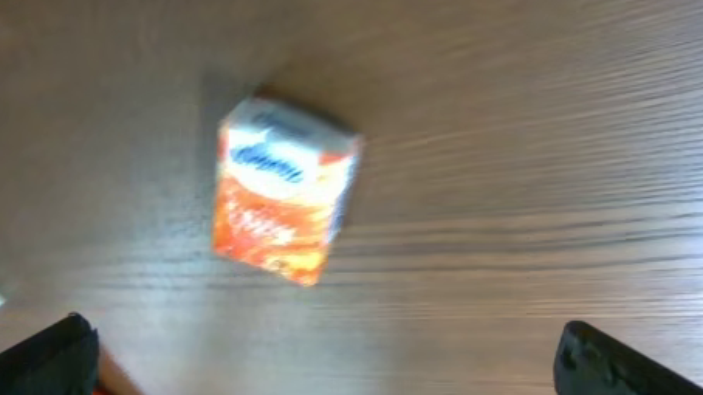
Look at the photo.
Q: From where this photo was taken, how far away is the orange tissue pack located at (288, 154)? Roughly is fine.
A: The camera is 20 cm from the orange tissue pack located at (288, 154).
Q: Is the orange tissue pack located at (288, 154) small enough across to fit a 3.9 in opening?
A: Yep
